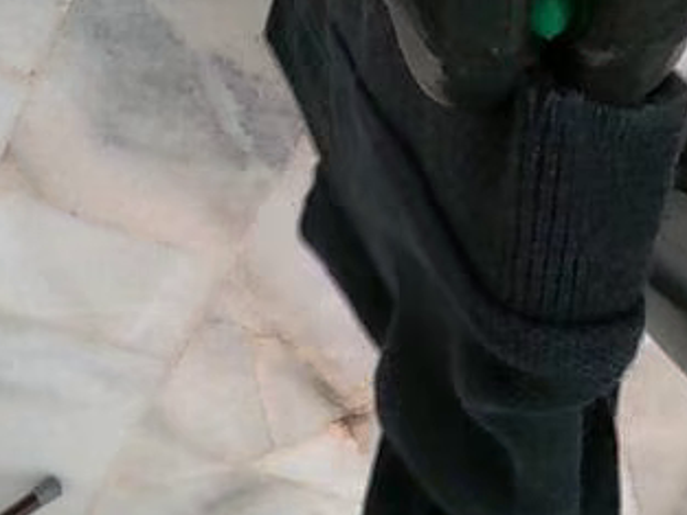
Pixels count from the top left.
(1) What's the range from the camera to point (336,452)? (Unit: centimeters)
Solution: 107.3 cm
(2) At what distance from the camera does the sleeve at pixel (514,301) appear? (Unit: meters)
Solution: 0.091 m
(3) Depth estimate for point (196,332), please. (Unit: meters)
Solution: 0.974 m
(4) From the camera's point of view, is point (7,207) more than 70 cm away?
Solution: yes
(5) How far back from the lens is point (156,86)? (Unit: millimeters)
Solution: 824 mm
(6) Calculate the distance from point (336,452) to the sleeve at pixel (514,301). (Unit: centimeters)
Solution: 100.8 cm
